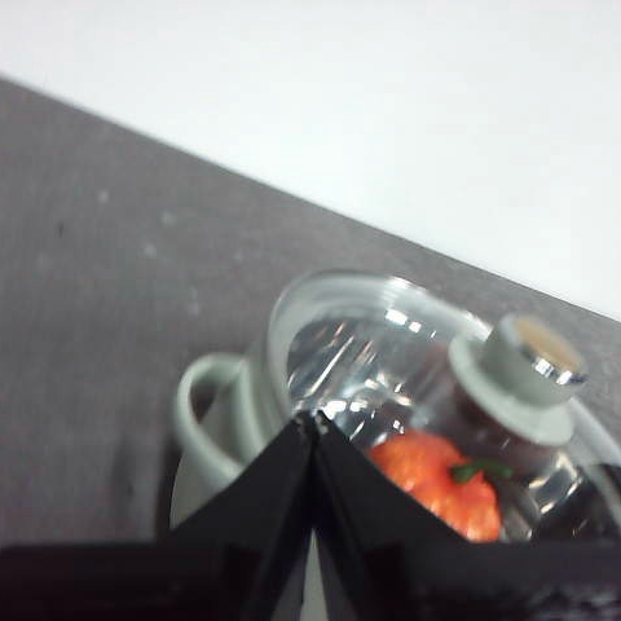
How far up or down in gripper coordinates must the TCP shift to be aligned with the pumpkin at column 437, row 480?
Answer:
Move the gripper 11.5 centimeters down.
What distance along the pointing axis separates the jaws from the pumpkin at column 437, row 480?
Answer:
The pumpkin at column 437, row 480: 13.7 centimeters.
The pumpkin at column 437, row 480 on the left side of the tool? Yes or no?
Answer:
no
